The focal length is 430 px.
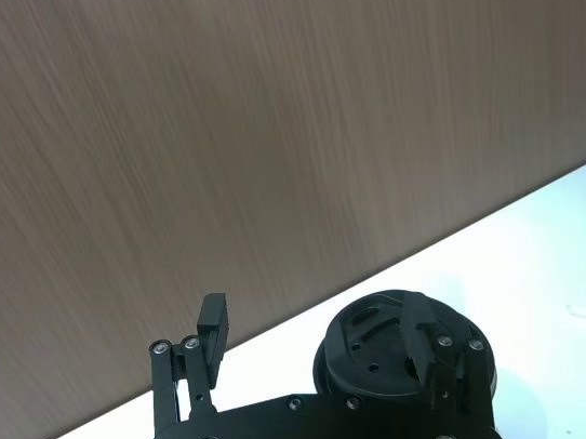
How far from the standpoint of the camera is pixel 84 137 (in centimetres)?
30.5

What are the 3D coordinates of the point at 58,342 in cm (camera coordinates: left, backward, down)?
(18.7, -33.9, 9.8)

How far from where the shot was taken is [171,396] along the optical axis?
142 millimetres

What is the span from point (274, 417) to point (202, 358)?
0.134 feet

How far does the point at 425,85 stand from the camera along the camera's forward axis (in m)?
0.409

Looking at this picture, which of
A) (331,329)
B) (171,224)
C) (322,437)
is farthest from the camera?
(171,224)

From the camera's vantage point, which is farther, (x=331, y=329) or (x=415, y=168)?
(x=415, y=168)

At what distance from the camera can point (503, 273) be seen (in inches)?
15.60

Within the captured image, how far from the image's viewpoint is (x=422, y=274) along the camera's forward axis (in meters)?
0.429

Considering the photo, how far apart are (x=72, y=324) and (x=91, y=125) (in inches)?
6.22

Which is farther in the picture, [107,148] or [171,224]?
[171,224]

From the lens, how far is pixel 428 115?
421 millimetres

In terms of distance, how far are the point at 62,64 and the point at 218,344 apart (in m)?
0.234

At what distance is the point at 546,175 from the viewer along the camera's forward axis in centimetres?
52.2

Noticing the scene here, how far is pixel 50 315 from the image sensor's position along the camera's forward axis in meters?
0.330

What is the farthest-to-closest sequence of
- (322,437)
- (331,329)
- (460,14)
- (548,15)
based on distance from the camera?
(548,15) → (460,14) → (331,329) → (322,437)

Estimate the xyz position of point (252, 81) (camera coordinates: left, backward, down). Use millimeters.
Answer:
(32, -341, -110)

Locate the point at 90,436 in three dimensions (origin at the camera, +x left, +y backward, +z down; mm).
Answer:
(168, -351, 180)

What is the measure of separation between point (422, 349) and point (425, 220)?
0.323m

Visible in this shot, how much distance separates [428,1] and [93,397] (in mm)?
458

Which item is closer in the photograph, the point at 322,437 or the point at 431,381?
the point at 322,437

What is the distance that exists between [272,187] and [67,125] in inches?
6.49

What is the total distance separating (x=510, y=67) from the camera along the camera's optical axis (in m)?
0.446
